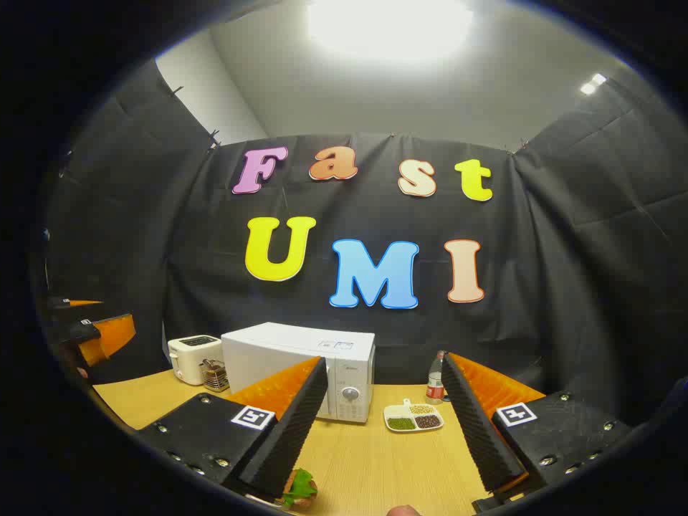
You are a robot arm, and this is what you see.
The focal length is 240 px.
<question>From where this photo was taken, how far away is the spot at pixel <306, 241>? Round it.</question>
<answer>The camera is 97 cm from the spot at pixel <306, 241>.</answer>
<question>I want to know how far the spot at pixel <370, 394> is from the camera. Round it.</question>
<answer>The spot at pixel <370, 394> sits about 57 cm away.</answer>
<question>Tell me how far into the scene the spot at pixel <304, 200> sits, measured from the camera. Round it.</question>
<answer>Approximately 101 cm.</answer>
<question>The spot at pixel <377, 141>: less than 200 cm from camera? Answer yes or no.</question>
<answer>Yes.</answer>
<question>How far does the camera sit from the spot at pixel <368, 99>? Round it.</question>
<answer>Its depth is about 164 cm.</answer>
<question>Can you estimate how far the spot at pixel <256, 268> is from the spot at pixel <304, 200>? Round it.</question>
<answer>roughly 40 cm</answer>
